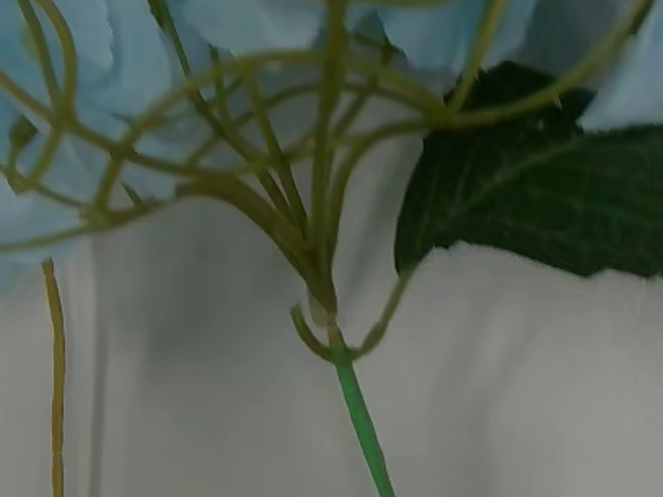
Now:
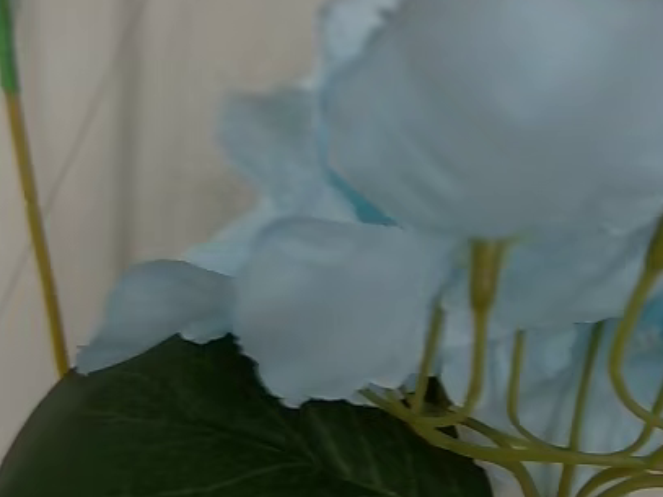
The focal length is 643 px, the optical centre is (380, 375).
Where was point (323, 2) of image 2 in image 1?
out of view
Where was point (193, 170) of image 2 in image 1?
out of view
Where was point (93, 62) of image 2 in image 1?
out of view
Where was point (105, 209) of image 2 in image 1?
out of view
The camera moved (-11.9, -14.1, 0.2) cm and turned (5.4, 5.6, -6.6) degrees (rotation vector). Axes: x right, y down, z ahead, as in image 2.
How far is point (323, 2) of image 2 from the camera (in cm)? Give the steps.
Match in image 1: out of view, so can't triangulate
Depth by eye ≈ 14.2 cm
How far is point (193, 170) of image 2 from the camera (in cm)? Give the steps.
Match in image 1: out of view, so can't triangulate
Depth by eye ≈ 15.4 cm
